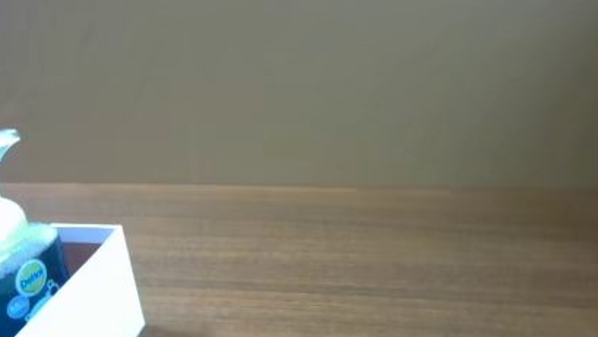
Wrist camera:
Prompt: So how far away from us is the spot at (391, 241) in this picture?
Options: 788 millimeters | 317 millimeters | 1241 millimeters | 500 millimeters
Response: 500 millimeters

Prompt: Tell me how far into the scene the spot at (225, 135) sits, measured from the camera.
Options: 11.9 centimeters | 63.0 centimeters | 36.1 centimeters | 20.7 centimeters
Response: 63.0 centimeters

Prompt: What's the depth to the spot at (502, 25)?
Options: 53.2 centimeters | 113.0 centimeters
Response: 53.2 centimeters

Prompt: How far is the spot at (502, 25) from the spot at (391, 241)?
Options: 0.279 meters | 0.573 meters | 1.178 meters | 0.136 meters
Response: 0.279 meters

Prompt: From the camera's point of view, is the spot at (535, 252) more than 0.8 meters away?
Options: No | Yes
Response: No

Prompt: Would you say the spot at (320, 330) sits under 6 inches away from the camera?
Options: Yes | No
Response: No

